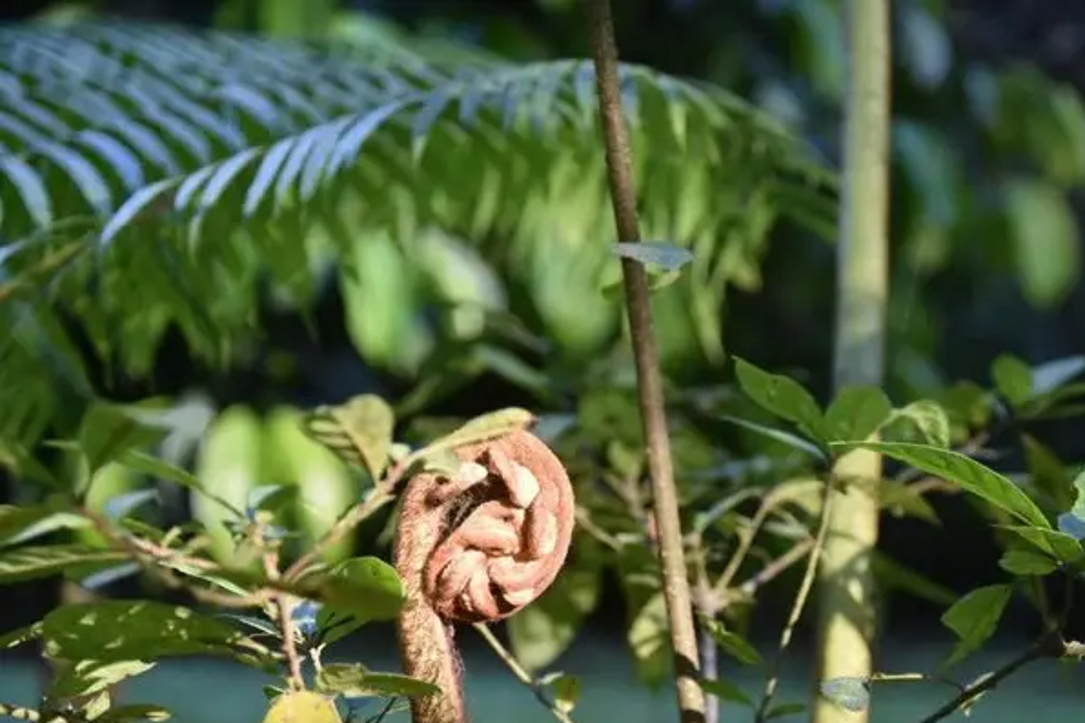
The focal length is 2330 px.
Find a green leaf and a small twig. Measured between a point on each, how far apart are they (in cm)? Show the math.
Green leaf: pixel (962, 476), depth ≈ 94.2 cm
Small twig: pixel (781, 651), depth ≈ 115.7 cm
Offset in the image plane ≈ 10.9 cm
Depth offset = 115.7 − 94.2 = 21.5 cm
Distance = √(offset in the image plane² + depth offset²) = √(10.9² + 21.5²) = 24.1 cm
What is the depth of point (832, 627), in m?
1.18
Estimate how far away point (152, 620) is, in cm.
89.4
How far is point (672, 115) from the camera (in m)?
1.45
